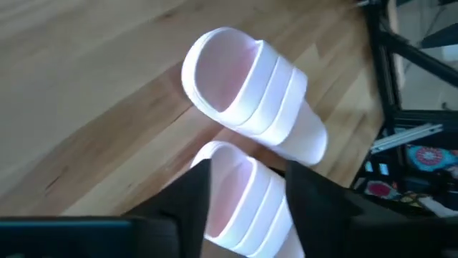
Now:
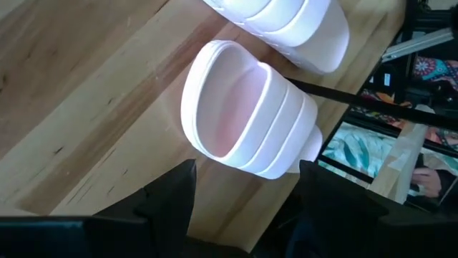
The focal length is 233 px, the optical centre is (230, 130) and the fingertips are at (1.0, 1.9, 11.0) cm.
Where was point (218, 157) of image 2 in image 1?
[212, 237]
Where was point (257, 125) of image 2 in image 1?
[245, 210]
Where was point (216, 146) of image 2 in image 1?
[211, 229]
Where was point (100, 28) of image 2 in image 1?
[131, 134]
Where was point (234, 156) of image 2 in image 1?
[225, 237]
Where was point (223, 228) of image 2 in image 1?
out of view
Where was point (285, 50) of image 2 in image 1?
[271, 147]
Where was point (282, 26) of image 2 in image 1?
[263, 131]
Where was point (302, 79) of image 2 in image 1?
[291, 169]
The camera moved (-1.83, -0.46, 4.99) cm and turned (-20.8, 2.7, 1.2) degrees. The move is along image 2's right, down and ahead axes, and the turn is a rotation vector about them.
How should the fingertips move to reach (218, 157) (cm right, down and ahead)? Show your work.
In image 1: (212, 237)
Lens distortion: small
Without the rotation = (212, 237) rotated by (20.8, -2.7, -1.2) degrees = (204, 146)
Shift in x = 204 - 218 = -14 px
Pixels from centre = 204 - 230 = -26 px
Depth = (focal length * move right - pixels from centre * move ahead) / shift = (233 * (-1.83) - (-26) * 4.99) / (-14) = (-426.39 - (-129.74)) / (-14) = -296.65 / (-14) = 21.2 cm
Right of the camera = (x - centre x) * depth / focal length = (218 - 230) * 21.2 / 233 = -1.1 cm
Down from the camera = (y - centre y) * depth / focal length = (157 - 130) * 21.2 / 233 = 2.5 cm
Offset = (right, down, depth) - fingertips = (-1.1, 2.5, 21.2) - (1.0, 1.9, 11.0) = (-2.1, 0.6, 10.2) cm
Between the fingers? no
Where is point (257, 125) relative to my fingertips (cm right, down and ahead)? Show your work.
In image 1: (245, 210)
Lens distortion: small
Without the rotation = (245, 210) rotated by (20.8, -2.7, -1.2) degrees = (234, 122)
Shift in x = 234 - 257 = -23 px
Pixels from centre = 234 - 230 = 4 px
Depth = (focal length * move right - pixels from centre * move ahead) / shift = (233 * (-1.83) - 4 * 4.99) / (-23) = (-426.39 - 19.96) / (-23) = -446.35 / (-23) = 19.4 cm
Right of the camera = (x - centre x) * depth / focal length = (257 - 230) * 19.4 / 233 = 2.2 cm
Down from the camera = (y - centre y) * depth / focal length = (125 - 130) * 19.4 / 233 = -0.4 cm
Offset = (right, down, depth) - fingertips = (2.2, -0.4, 19.4) - (1.0, 1.9, 11.0) = (1.2, -2.3, 8.4) cm
Between the fingers? no
